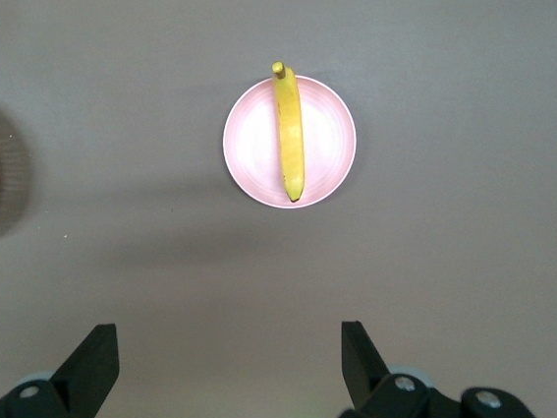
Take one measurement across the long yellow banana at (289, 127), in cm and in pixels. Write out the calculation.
Real size ≈ 18.6 cm
Opposite edges: (283, 64), (297, 199)
Size in pixels = √((297 − 283)² + (199 − 64)²) = 136 px
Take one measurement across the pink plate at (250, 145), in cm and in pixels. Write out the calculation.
Real size ≈ 19.8 cm
Opposite edges: (224, 149), (356, 136)
Size in pixels = √((356 − 224)² + (149 − 136)²) = 133 px
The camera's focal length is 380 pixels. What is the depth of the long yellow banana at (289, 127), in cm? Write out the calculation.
Depth = focal length × real size / size in pixels = 380 × 18.6 / 136 = 52.0 cm
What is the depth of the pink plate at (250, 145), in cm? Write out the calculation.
Depth = focal length × real size / size in pixels = 380 × 19.8 / 133 = 56.6 cm
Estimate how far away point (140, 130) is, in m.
0.60
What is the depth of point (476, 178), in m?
0.58
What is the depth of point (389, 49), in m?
0.56
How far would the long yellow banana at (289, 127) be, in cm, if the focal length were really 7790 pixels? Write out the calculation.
Depth = focal length × real size / size in pixels = 7790 × 18.6 / 136 = 1065.4 cm
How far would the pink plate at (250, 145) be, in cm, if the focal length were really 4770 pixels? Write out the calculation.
Depth = focal length × real size / size in pixels = 4770 × 19.8 / 133 = 710.1 cm
